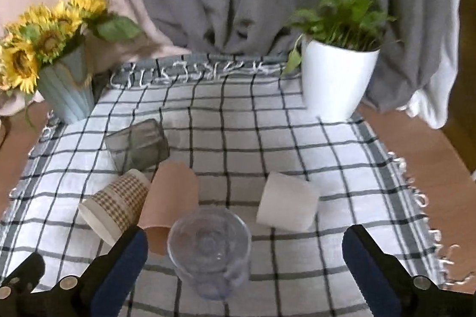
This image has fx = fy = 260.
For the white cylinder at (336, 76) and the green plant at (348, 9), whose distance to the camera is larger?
white cylinder
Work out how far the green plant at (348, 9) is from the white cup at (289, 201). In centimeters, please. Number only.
29
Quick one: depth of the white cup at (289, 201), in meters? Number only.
0.29
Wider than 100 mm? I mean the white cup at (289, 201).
Nope.
